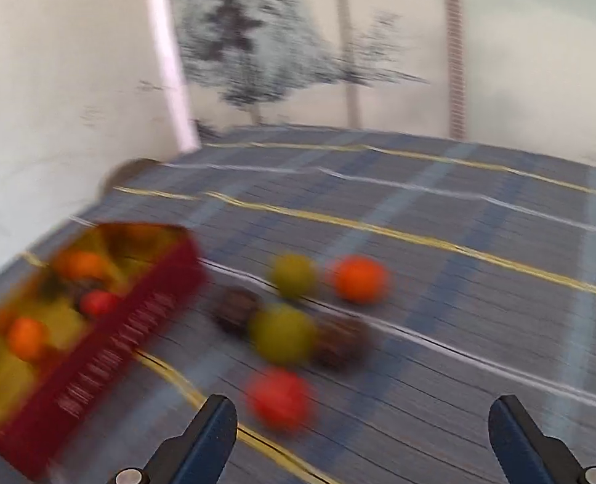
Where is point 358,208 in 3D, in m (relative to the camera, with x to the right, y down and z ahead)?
(0.063, -0.036, 0.397)

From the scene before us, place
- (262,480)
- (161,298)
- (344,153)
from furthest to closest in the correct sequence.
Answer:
(344,153) > (161,298) > (262,480)

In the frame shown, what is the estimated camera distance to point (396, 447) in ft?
0.536

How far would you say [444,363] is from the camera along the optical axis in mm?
203

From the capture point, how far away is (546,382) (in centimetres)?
17.1

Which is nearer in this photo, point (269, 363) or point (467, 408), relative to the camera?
point (467, 408)

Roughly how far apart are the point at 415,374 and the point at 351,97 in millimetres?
1199

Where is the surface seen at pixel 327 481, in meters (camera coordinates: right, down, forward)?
(0.011, 0.114, 0.156)

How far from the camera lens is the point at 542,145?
726mm

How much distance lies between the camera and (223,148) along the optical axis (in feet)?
2.439

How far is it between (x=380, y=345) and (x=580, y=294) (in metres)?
0.161

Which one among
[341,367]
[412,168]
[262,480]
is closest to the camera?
[262,480]

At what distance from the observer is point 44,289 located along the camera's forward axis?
0.339m

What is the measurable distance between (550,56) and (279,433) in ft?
2.834

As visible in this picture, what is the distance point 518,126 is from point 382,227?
0.636m

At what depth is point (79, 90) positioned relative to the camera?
1.472 metres

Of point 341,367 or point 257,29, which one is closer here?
point 341,367

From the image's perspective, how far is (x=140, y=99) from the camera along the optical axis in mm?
1737

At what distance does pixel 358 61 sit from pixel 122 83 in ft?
3.918

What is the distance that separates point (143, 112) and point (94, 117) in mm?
274

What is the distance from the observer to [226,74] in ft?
5.133

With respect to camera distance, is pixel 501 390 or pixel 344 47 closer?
pixel 501 390

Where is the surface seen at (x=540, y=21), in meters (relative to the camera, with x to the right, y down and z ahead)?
(0.481, -0.504, 0.591)
